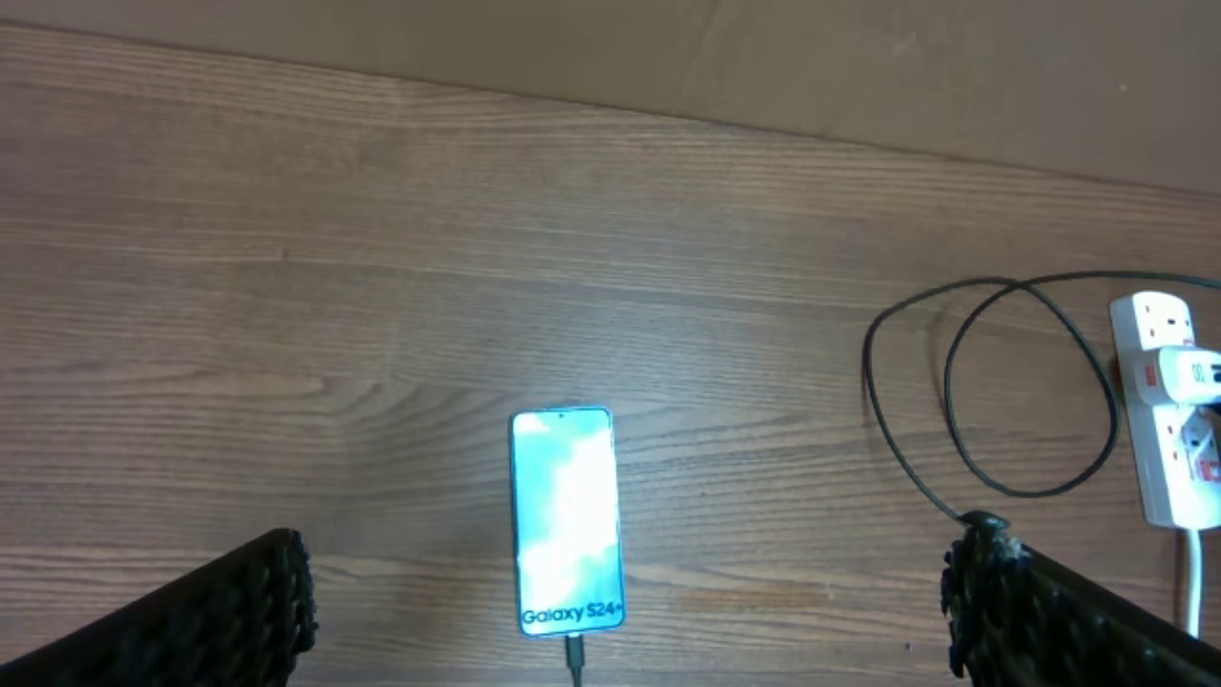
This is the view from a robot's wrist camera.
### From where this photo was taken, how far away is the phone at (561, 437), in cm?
46.4 cm

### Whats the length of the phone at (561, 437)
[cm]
16.0 cm

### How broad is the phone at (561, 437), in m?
0.075 m

